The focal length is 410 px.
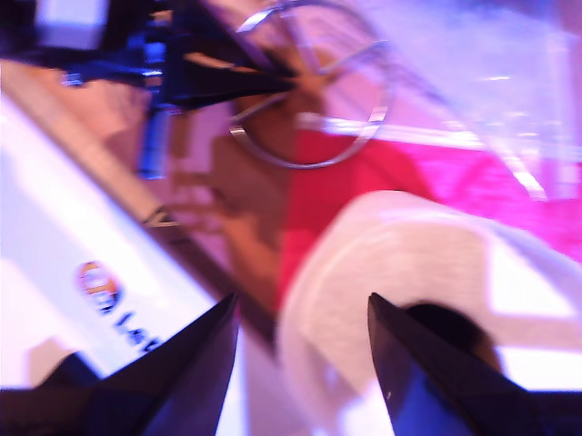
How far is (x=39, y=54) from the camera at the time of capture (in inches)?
9.14

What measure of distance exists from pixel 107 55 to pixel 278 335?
24.8 cm

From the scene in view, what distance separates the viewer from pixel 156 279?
1.204ft

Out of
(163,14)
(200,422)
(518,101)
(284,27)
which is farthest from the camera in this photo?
(284,27)

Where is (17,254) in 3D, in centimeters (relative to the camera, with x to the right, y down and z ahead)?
(-26.0, 3.2, 38.4)

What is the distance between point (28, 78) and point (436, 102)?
1.180ft

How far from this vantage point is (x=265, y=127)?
345mm

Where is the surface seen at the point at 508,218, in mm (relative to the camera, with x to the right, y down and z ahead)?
(163, -2, 318)

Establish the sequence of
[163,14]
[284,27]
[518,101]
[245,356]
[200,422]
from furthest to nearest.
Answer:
[245,356] → [284,27] → [518,101] → [163,14] → [200,422]

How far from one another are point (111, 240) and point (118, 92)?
0.431 ft

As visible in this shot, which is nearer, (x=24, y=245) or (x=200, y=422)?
(x=200, y=422)

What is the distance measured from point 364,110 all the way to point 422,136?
50 mm

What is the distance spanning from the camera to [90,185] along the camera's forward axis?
14.69 inches

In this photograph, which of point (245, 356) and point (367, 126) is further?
point (245, 356)

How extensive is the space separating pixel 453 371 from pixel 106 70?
24.2 centimetres

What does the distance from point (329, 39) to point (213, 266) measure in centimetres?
21.4

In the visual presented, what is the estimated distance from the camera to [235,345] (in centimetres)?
12.3

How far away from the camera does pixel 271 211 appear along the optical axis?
1.153 ft

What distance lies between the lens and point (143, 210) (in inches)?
14.61

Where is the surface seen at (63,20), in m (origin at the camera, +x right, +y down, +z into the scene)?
(-0.101, -0.087, 0.178)

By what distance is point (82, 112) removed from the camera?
37.2cm

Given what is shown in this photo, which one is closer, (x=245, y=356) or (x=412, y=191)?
(x=412, y=191)

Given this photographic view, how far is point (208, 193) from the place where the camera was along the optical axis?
0.360 m
